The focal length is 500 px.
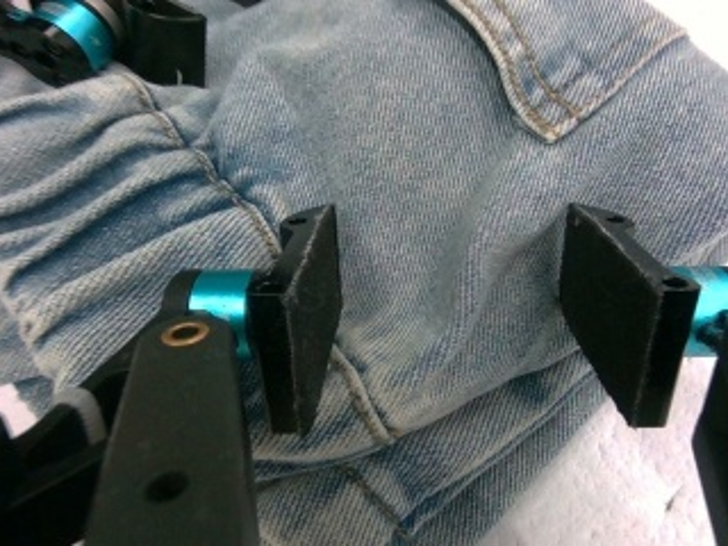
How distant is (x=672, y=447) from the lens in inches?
4.11

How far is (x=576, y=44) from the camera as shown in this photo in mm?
104

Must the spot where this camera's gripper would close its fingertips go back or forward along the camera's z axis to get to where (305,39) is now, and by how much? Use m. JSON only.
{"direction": "forward", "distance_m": 0.025}

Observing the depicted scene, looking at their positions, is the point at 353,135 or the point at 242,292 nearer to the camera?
the point at 242,292

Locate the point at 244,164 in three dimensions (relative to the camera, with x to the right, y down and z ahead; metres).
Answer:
(-0.026, -0.023, 0.110)

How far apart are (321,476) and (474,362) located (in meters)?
0.034

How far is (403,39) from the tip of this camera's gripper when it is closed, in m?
0.065

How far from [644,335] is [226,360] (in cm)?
5.9

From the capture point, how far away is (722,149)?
0.090 meters

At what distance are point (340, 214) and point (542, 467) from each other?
0.233 feet

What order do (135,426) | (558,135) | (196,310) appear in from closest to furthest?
(135,426) < (196,310) < (558,135)

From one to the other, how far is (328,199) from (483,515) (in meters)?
0.072

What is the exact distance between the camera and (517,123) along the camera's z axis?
0.105 meters

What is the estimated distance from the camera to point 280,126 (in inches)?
4.54

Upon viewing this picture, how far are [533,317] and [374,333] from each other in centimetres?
3.1

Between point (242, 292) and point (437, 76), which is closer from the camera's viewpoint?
point (242, 292)

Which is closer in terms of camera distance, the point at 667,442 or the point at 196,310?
the point at 196,310

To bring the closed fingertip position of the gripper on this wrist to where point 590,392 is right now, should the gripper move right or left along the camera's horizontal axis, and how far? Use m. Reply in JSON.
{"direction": "right", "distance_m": 0.030}

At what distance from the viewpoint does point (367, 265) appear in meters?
0.103

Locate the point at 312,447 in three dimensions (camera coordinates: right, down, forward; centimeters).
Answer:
(-0.9, 3.0, 8.8)

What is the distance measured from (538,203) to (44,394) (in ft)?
0.350

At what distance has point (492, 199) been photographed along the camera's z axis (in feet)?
0.325

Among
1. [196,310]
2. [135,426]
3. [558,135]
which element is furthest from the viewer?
[558,135]

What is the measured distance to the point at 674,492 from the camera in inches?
3.95

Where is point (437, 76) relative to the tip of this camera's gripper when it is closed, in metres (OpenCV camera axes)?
(-0.002, -0.052, 0.002)

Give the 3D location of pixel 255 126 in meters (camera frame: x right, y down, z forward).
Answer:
(-0.024, -0.033, 0.113)

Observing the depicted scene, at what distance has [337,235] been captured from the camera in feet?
0.346
